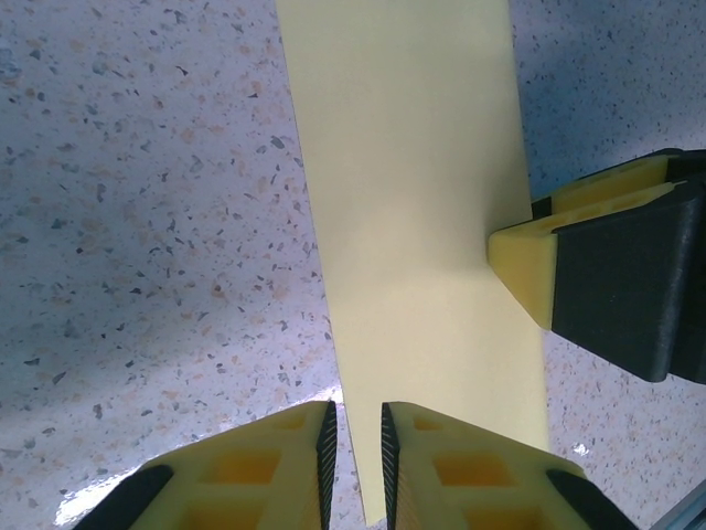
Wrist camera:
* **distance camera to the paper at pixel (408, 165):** 0.164 meters
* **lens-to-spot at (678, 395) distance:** 0.270 meters
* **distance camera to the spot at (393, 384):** 0.168 meters
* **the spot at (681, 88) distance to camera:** 0.251 meters
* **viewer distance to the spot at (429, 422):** 0.078 meters
